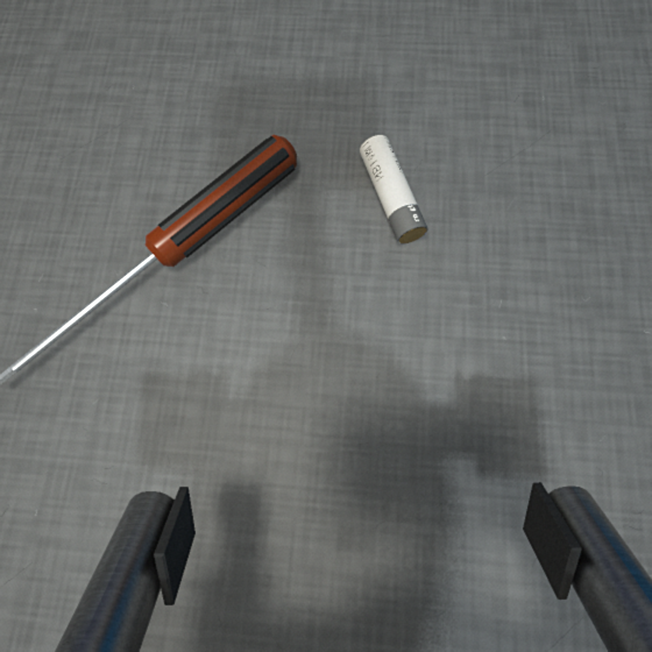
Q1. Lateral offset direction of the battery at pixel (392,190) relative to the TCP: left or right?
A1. right

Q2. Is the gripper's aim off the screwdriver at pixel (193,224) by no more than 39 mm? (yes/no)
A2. No.

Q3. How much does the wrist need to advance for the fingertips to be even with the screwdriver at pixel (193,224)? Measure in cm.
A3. 10.9

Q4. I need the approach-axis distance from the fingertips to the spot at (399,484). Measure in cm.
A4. 5.0

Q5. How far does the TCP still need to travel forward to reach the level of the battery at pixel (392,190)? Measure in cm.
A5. 11.8

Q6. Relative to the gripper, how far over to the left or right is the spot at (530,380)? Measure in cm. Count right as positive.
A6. 7.7

